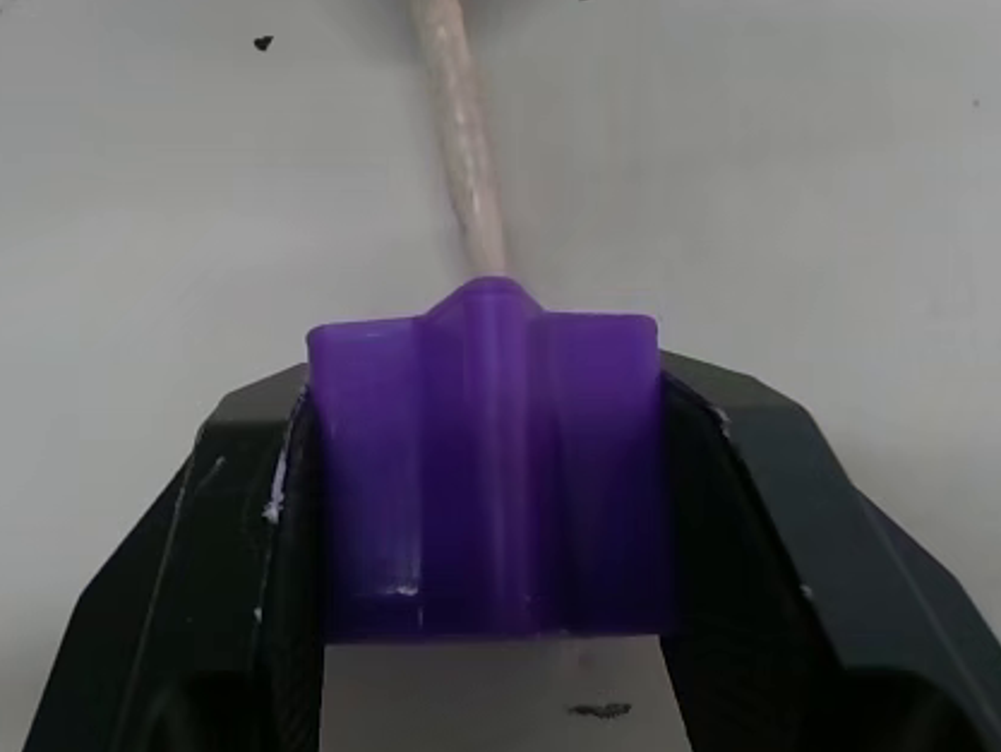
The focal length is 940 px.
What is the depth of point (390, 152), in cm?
11.4
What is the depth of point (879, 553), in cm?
6.2
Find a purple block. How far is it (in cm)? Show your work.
Pixel: (490, 421)
Opposite edges: (480, 279), (499, 634)
Size in pixels = sqrt((499 - 480)^2 + (634 - 279)^2) = 356 px
Physical size ≈ 3.0 cm
Depth = focal length * physical size / size in pixels = 940 * 3.0 / 356 = 7.9 cm
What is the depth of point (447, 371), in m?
0.082
